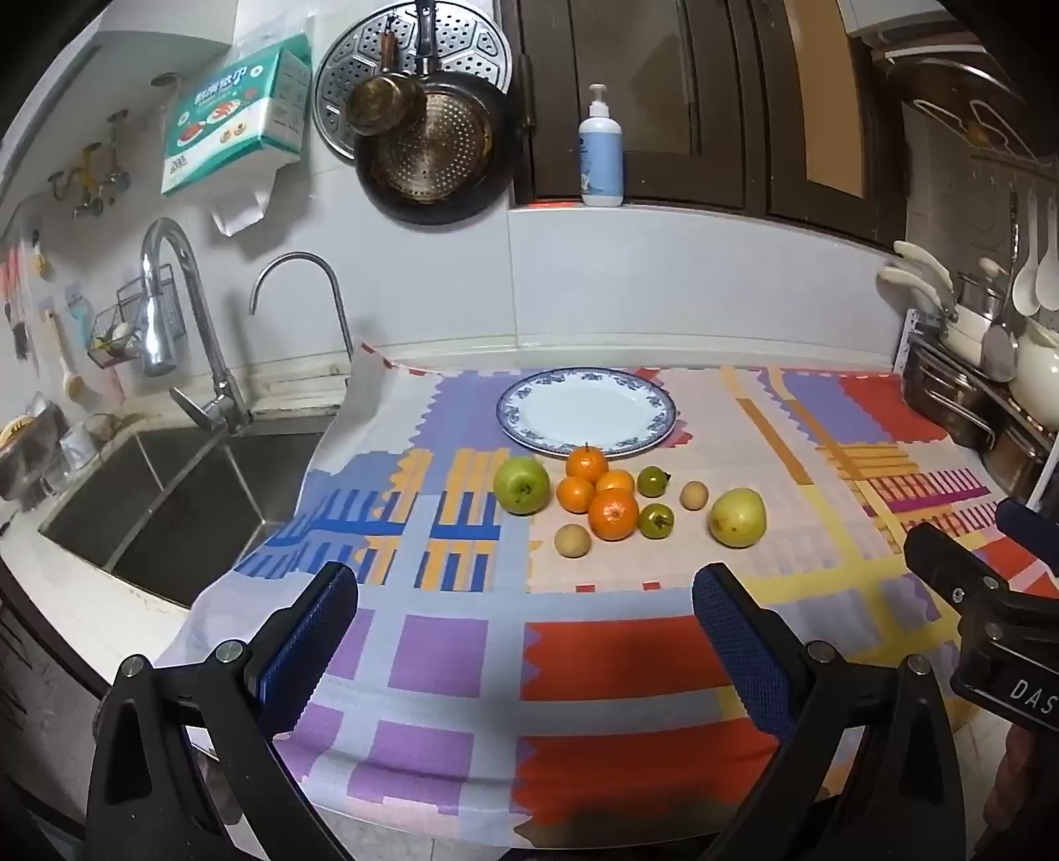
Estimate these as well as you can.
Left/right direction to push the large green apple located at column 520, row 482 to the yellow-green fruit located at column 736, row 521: right.
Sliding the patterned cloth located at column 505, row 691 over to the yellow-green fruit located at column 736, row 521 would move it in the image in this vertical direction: up.
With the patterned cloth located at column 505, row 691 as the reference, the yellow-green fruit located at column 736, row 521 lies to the right in the picture.
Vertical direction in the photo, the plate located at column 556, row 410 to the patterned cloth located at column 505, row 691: down.
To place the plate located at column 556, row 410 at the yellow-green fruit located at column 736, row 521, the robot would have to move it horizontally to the right in the image.
